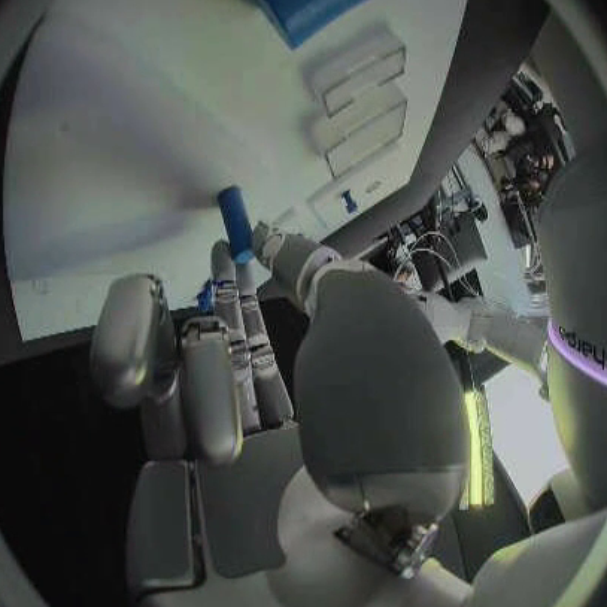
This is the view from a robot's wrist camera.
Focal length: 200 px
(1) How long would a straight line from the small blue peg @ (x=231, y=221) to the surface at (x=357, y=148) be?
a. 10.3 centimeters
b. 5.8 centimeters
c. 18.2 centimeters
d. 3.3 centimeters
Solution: a.
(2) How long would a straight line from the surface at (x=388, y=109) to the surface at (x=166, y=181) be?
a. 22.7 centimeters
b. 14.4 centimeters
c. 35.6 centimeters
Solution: b.
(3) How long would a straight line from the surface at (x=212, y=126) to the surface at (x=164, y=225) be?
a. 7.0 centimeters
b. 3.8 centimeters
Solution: a.
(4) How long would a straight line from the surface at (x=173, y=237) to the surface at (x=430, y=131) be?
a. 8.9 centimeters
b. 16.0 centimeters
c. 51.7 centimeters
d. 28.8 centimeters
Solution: d.
